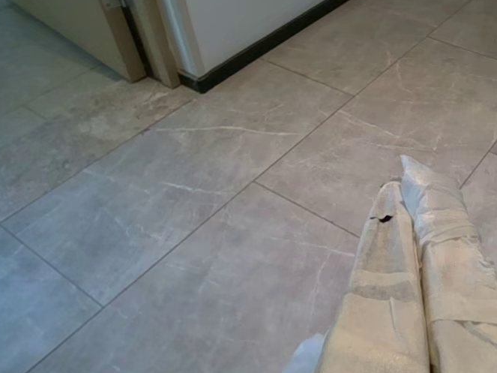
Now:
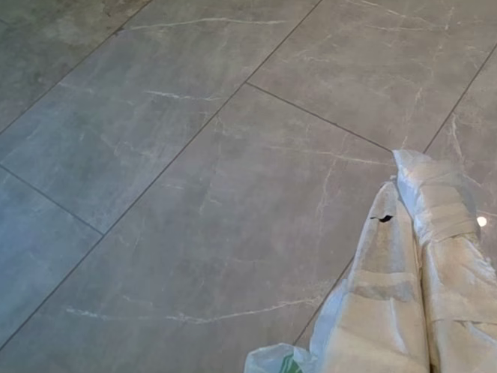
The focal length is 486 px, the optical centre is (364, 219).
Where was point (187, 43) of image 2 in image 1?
[205, 145]
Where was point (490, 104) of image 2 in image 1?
[471, 214]
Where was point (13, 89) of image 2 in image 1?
[41, 172]
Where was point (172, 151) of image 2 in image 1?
[179, 236]
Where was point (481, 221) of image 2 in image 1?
hidden
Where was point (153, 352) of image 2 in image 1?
out of view
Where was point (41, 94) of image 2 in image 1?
[66, 178]
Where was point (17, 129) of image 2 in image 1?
[38, 207]
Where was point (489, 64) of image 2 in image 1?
[470, 181]
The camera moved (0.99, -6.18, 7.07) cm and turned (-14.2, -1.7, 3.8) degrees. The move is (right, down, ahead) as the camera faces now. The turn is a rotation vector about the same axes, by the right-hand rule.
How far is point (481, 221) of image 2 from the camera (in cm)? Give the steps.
Same point in image 1: hidden, so can't triangulate
Depth ≈ 82.5 cm
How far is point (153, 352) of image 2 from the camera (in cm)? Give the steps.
Same point in image 1: out of view, so can't triangulate
Depth ≈ 76.2 cm
